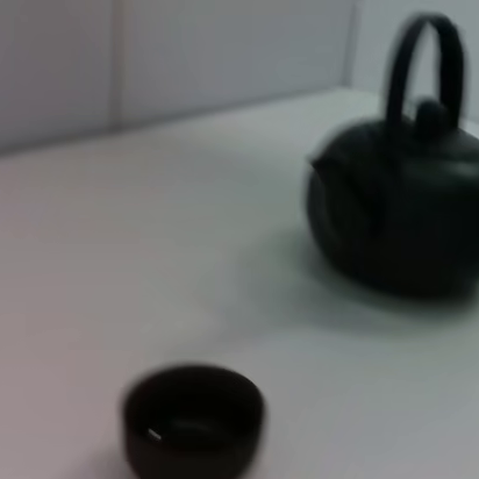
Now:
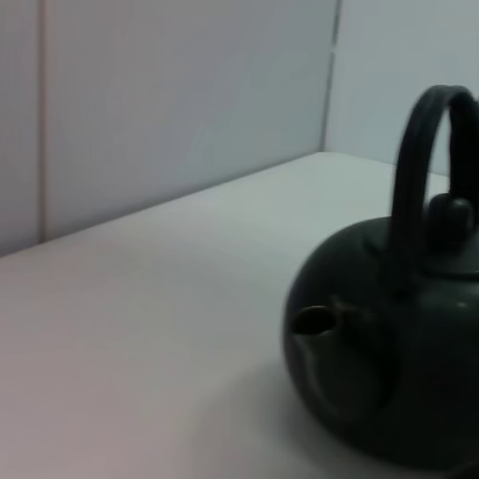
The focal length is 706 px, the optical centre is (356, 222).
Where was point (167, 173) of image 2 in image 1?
[215, 89]
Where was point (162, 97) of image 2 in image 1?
[215, 23]
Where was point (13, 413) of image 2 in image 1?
[108, 234]
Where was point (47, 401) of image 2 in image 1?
[131, 230]
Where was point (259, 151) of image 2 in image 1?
[292, 80]
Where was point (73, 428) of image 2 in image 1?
[152, 246]
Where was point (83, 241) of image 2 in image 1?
[147, 134]
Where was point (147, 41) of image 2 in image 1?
out of view
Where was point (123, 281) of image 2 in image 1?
[181, 165]
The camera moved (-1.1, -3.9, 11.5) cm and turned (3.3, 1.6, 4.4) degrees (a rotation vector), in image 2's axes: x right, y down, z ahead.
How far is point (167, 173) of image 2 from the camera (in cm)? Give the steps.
Match in image 1: (215, 89)
Lens distortion: small
Corrected for the turn = (215, 89) rotated by (-3.3, -1.6, -4.4) degrees = (187, 142)
Shift in y = 142 − 173 = -31 px
Pixels from centre = 142 − 222 = -80 px
Depth = (focal length × move down − pixels from centre × move ahead) ÷ shift = (706 × (-3.9) − (-80) × 11.5) ÷ (-31) = (-2753.4 − (-920)) ÷ (-31) = -1833.4 ÷ (-31) = 59.1 cm
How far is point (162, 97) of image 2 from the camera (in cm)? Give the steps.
Match in image 1: (215, 23)
Lens distortion: small
Corrected for the turn = (215, 23) rotated by (-3.3, -1.6, -4.4) degrees = (183, 77)
Shift in x = 183 − 162 = 21 px
Pixels from centre = 183 − 356 = -173 px
Depth = (focal length × move right − pixels from centre × move ahead) ÷ shift = (706 × (-1.1) − (-173) × 11.5) ÷ 21 = (-776.6 − (-1989.5)) ÷ 21 = 1212.9 ÷ 21 = 57.8 cm
